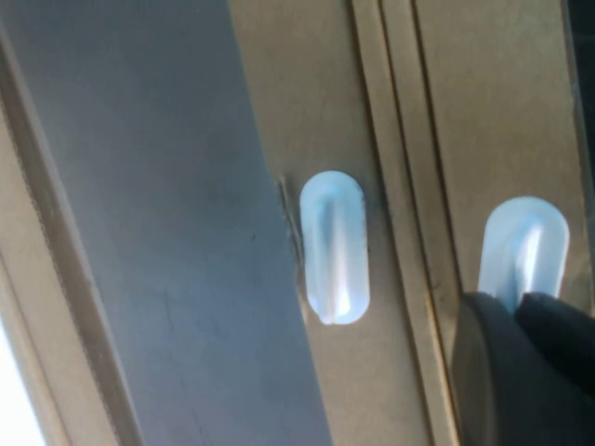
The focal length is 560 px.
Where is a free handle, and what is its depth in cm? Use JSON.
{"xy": [335, 245], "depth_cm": 14.1}
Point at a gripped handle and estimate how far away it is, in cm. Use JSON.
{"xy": [522, 245], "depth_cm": 11.9}
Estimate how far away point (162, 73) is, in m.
0.156
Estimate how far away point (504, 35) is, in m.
0.120
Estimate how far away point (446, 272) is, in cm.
13.8
